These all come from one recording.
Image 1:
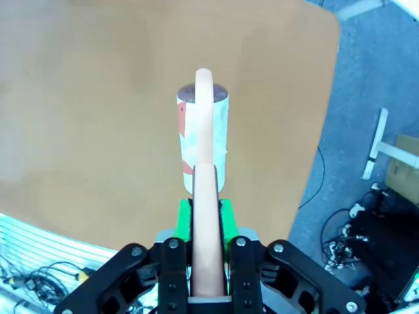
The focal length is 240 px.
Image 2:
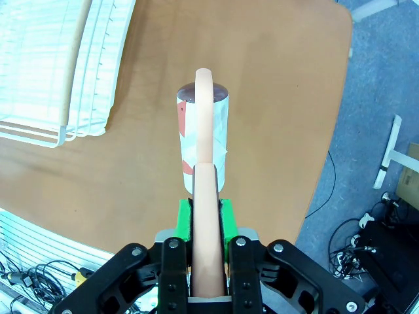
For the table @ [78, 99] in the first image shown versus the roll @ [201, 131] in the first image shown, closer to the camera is the roll.
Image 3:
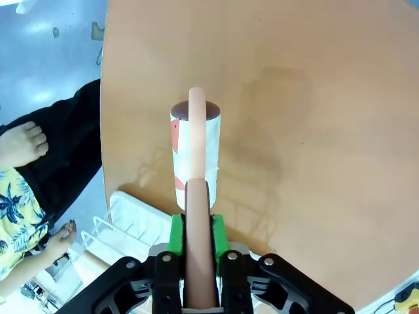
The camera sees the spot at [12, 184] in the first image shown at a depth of 44.5 cm.
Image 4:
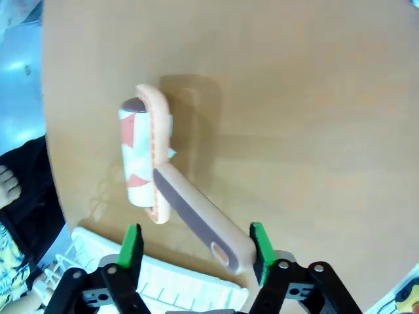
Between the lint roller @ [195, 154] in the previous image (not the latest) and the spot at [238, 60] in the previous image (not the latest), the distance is 12.0 cm.
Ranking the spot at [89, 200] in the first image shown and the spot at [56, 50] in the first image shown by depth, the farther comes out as the spot at [89, 200] in the first image shown.
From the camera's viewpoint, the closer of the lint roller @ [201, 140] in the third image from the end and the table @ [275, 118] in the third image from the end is the lint roller.
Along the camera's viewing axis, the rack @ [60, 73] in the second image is 37.7 cm out.
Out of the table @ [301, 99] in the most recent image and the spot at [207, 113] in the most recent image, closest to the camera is the table @ [301, 99] in the most recent image.
